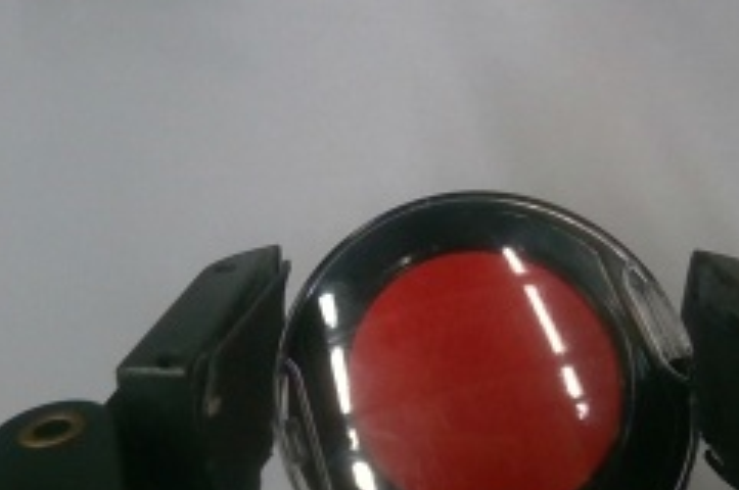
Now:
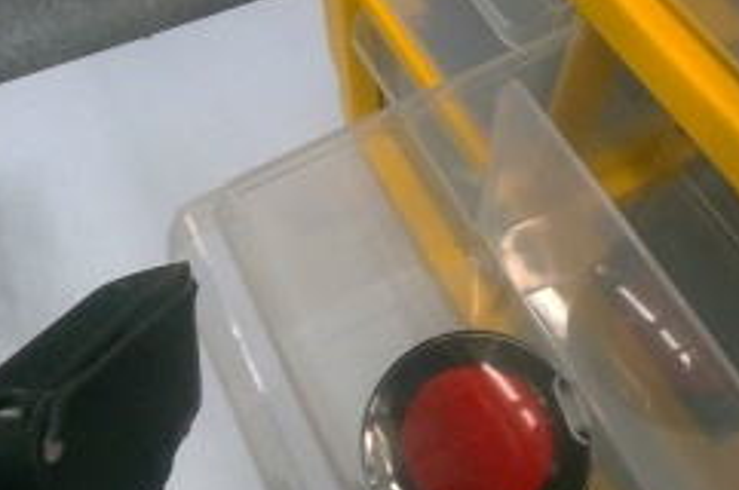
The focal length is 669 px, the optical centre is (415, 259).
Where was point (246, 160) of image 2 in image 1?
out of view
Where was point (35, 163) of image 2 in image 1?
out of view
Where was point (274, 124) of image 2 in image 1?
out of view
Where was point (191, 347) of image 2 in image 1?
on the gripper
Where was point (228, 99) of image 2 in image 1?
out of view
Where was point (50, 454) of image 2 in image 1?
on the gripper
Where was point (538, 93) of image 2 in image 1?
out of view
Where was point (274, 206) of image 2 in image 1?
out of view
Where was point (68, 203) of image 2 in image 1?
out of view
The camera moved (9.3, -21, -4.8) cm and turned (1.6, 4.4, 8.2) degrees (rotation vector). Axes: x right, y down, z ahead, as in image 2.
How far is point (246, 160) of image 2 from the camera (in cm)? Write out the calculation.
In image 1: out of view, so can't triangulate
Depth ≈ 36.7 cm
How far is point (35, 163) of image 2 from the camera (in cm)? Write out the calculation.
In image 1: out of view, so can't triangulate
Depth ≈ 36.3 cm
